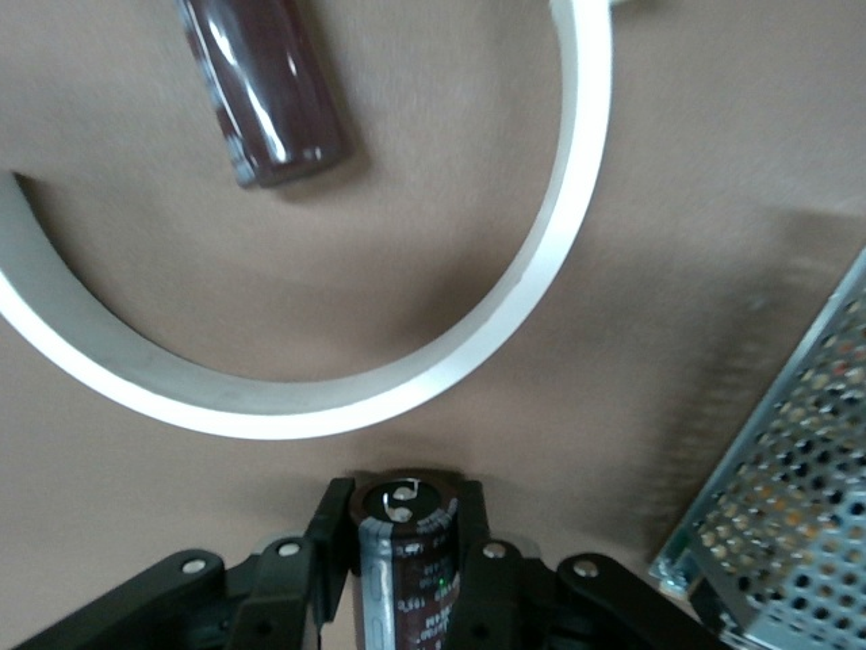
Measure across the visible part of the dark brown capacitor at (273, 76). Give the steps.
Real size ≈ 2.5 cm
Endpoints: (212, 98), (316, 61)
Apparent size = √((316 - 212)² + (98 - 61)²) = 110 px
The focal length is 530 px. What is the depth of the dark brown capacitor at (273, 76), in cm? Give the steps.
Distance from the camera = focal length · real size / apparent size = 530 · 2.5 / 110 = 12.0 cm
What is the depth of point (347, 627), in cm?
17.7
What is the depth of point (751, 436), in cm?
15.0
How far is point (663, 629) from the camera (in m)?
0.091
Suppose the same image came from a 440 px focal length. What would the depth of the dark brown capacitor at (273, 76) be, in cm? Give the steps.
Distance from the camera = focal length · real size / apparent size = 440 · 2.5 / 110 = 10.0 cm
